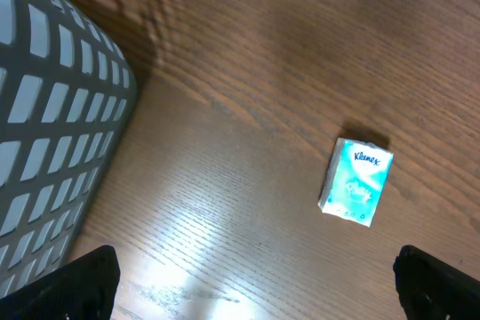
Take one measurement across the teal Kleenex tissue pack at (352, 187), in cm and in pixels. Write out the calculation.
Real size ≈ 7.4 cm
Edges: (343, 217), (367, 143)
Size in the image = √((367 − 343)² + (217 − 143)²) = 78 px
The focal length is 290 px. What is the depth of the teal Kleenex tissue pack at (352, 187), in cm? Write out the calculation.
Distance = focal length × real size / size in the image = 290 × 7.4 / 78 = 27.5 cm
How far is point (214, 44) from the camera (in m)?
0.295
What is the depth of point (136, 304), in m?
0.327
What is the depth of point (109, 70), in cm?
21.3
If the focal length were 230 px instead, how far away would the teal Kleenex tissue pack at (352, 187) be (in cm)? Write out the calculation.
Distance = focal length × real size / size in the image = 230 × 7.4 / 78 = 21.8 cm
